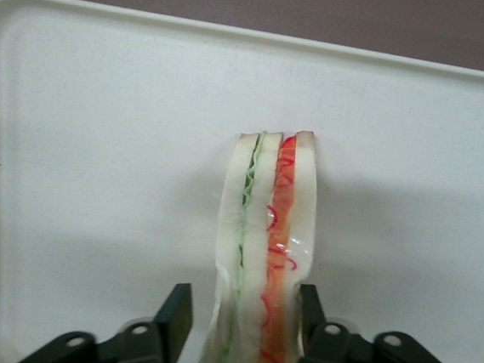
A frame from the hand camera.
Find the tray and give the pixel. Write "missing" for anything that's not in the picture.
(x=109, y=154)

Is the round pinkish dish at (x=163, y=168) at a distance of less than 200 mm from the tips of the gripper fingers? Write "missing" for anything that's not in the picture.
missing

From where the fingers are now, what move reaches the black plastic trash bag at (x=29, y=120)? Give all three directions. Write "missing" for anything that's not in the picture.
missing

